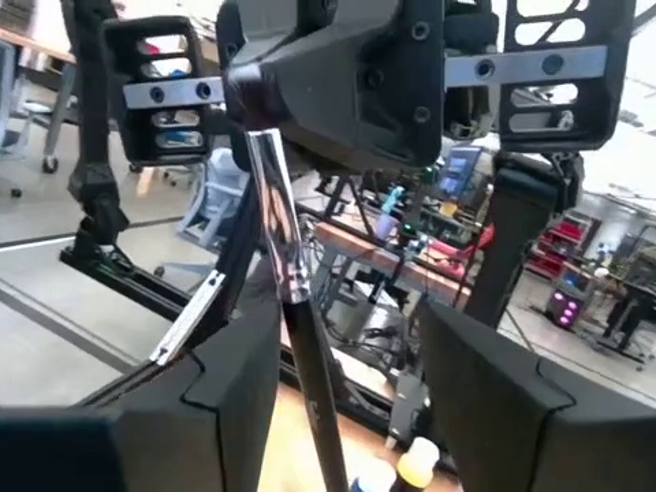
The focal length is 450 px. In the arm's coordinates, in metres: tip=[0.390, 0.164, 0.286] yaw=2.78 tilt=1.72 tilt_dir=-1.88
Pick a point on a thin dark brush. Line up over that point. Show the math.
Thin dark brush: pixel (290, 293)
Spot straight below the gripper: (329, 381)
Error right in the picture: about -0.018 m
Error up in the picture: about -0.007 m (as if seen from straight overhead; perspective puts the point's pixel above the landing spot)
Picture right, in the arm's axes = (cos(yaw), sin(yaw)) = (cos(2.78), sin(2.78)) = (-0.935, 0.354)
Picture up, in the arm's axes = (-sin(yaw), cos(yaw)) = (-0.354, -0.935)
Move = error right * picture right + error up * picture up = -0.018 * (-0.935, 0.354) + (-0.007) * (-0.354, -0.935) = (0.019, 0.000) m
Target = tip + move = (0.390, 0.164) + (0.019, 0.000) = (0.409, 0.164) m
Distance to move = sqrt(0.019^2 + 0.000^2) = 0.019 m
Lined up before moving (within 0.02 m)? 0.019 < 0.02, so yes
